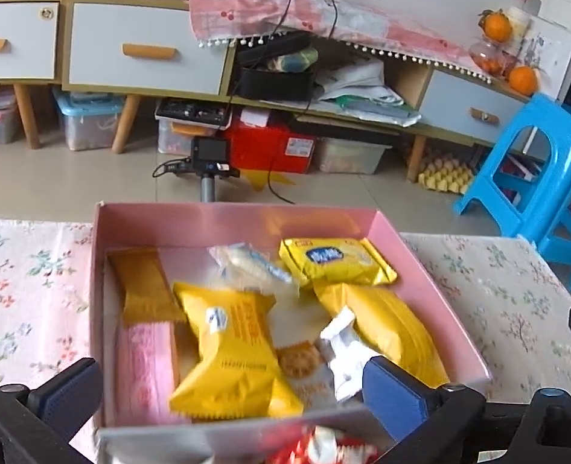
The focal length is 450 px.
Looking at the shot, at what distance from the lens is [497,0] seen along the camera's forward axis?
4.246 ft

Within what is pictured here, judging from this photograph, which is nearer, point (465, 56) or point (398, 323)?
point (398, 323)

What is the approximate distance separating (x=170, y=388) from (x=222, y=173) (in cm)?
78.7

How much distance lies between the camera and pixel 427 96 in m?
1.176

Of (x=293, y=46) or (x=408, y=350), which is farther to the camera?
(x=293, y=46)

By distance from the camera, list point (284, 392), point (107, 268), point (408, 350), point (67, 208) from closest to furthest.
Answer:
point (284, 392)
point (408, 350)
point (107, 268)
point (67, 208)

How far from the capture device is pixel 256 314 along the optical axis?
27.6 centimetres

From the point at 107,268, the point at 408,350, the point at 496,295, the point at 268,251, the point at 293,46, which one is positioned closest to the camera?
the point at 408,350

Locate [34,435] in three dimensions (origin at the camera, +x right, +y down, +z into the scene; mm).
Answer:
(-46, 38, 68)

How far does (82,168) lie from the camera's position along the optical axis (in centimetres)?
101.3

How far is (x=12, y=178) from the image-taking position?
0.908m

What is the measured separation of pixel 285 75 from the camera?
1043 mm

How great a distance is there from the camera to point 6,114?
0.950 meters

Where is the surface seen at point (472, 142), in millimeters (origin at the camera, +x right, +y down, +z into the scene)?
(588, -283, 1310)

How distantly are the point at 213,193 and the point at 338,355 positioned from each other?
0.723m

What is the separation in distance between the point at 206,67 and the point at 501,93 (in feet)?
2.879

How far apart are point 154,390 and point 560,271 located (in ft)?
4.288

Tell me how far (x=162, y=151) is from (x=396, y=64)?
2.326 ft

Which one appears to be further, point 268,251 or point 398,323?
point 268,251

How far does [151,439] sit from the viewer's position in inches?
7.63

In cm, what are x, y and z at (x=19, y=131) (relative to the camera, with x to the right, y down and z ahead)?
(-69.6, -27.8, 102.3)

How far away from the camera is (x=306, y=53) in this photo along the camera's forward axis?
1010 millimetres

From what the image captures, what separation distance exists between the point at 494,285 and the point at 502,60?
120.4cm
